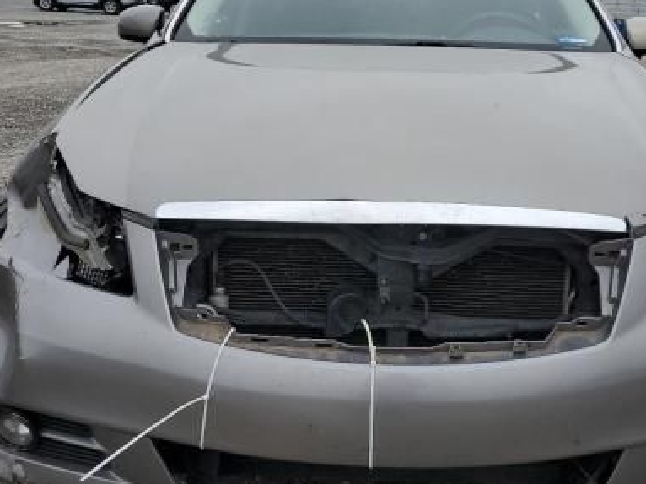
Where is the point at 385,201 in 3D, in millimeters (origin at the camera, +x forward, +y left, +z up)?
(1736, -125, 81)

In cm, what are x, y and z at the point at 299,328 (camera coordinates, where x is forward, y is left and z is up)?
(186, 5, -18)

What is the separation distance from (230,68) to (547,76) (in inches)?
36.6

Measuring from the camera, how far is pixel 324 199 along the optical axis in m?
1.76

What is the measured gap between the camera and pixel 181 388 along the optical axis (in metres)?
1.70

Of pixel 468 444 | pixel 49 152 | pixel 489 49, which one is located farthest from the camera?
pixel 489 49

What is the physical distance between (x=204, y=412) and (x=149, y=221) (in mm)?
413

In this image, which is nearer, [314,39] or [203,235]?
[203,235]

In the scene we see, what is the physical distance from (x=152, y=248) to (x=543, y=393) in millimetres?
829

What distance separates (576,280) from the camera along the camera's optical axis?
1810 mm

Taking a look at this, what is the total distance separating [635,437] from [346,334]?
1.98 feet

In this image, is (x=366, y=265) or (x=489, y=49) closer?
(x=366, y=265)

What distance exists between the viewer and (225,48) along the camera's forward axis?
9.39 feet

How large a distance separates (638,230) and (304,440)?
0.79 meters

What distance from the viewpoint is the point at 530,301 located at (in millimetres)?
1833

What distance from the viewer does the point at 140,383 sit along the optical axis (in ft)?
5.66

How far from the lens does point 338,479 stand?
5.74ft

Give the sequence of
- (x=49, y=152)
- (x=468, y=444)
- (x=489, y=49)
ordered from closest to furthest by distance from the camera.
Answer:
(x=468, y=444), (x=49, y=152), (x=489, y=49)

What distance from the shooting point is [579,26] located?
3061 mm

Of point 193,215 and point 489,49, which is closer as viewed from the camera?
point 193,215

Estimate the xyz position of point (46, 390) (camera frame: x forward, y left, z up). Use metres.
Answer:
(1.80, 0.55, -0.29)

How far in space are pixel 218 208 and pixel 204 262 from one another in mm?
149

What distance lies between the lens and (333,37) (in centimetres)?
296
